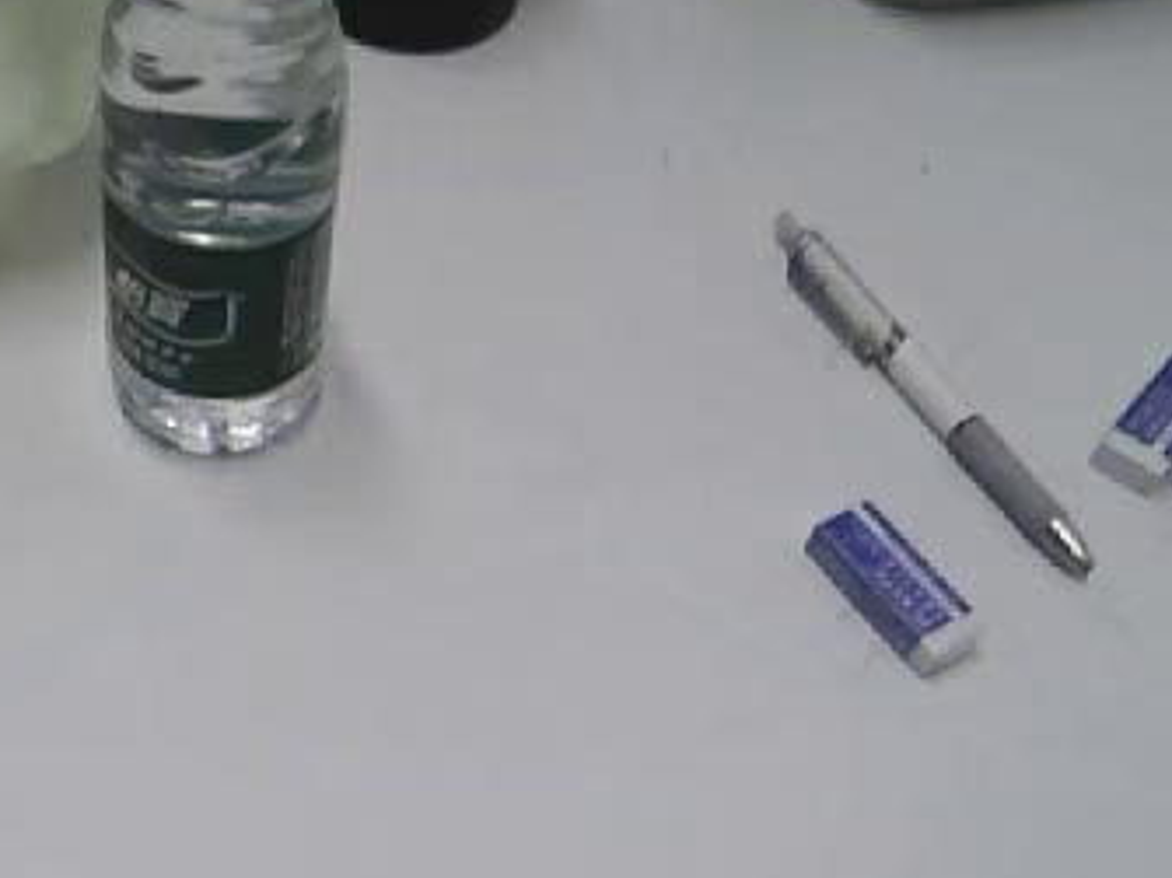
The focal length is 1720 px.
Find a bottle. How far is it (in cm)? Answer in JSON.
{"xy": [225, 50], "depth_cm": 37.6}
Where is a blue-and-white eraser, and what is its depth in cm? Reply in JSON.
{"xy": [862, 550], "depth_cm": 46.3}
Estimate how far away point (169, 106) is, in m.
0.384
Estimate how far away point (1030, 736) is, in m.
0.450
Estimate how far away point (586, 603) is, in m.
0.460
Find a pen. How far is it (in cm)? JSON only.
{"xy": [823, 278], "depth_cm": 52.8}
